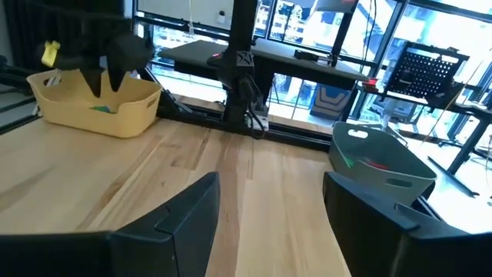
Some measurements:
**Question:** Quick one: is the yellow bin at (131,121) leftward of the tool tip? Answer yes or no.
**Answer:** yes

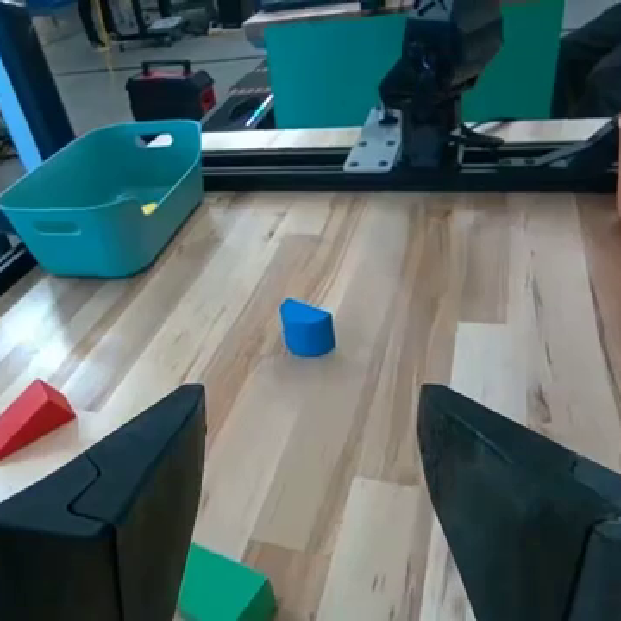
**Question:** Quick one: is the green block at (226,594) leftward of the tool tip? Answer yes or no.
**Answer:** yes

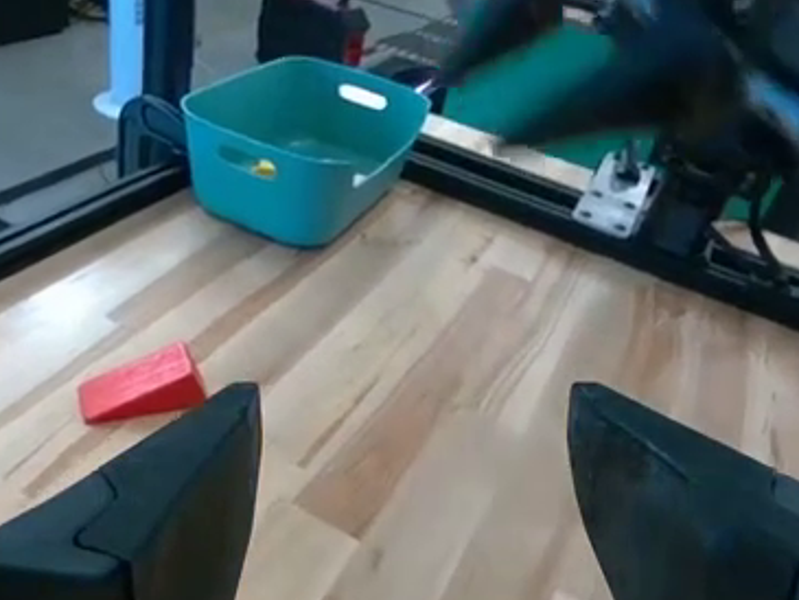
**Question:** Quick one: is the red block at (156,386) leftward of the tool tip? Answer yes or no.
**Answer:** yes

